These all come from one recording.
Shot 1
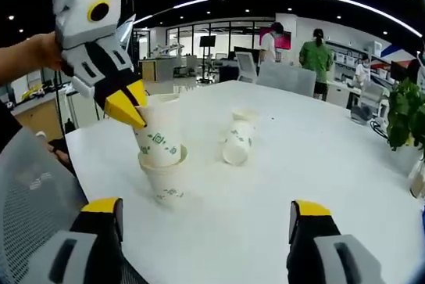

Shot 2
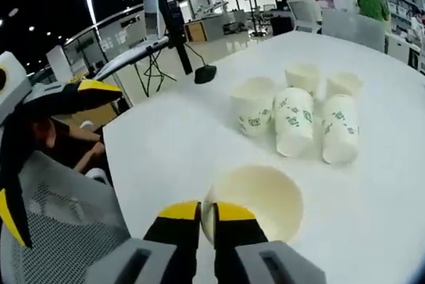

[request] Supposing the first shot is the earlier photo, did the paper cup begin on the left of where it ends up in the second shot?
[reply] yes
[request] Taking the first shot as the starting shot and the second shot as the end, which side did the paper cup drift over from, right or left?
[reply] left
